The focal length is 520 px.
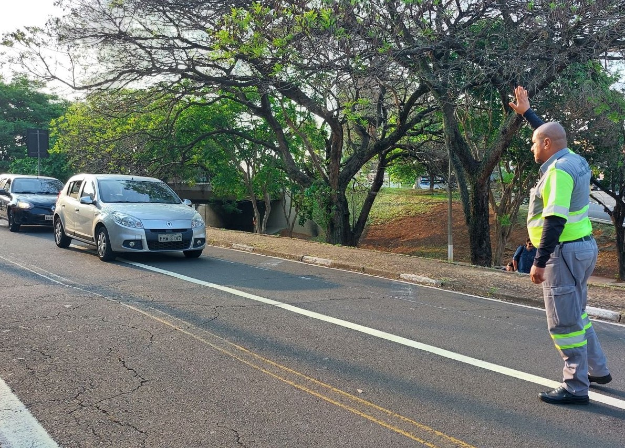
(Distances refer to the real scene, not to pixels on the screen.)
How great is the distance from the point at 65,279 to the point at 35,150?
16414 mm

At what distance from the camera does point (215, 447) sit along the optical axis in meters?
3.05

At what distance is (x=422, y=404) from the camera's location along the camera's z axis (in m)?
3.75

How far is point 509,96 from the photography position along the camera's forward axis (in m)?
12.8

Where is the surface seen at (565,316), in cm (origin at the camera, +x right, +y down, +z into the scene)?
(187, 68, 387)

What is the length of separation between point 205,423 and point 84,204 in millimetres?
8617

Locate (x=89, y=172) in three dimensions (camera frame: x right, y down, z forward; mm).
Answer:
(-8228, -1915, 19297)

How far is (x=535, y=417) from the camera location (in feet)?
11.8

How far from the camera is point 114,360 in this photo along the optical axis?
174 inches

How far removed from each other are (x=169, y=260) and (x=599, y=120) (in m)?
11.5

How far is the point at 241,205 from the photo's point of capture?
41469 mm

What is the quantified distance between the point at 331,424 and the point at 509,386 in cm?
165

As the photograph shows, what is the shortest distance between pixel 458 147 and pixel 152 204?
25.7 ft

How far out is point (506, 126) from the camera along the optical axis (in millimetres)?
12594

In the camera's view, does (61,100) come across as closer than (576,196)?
No

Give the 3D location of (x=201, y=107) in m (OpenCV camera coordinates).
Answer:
(-4.89, -5.14, 23.09)

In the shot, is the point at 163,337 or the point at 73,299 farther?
the point at 73,299

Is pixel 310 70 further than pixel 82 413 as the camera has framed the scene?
Yes

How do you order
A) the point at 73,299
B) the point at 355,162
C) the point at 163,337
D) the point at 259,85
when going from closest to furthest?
the point at 163,337 → the point at 73,299 → the point at 259,85 → the point at 355,162

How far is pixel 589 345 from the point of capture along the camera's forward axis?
406 cm

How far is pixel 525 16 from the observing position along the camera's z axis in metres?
9.99

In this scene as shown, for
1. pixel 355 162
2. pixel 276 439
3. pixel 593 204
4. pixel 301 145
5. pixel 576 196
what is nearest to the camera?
pixel 276 439

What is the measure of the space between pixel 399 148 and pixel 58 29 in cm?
1239
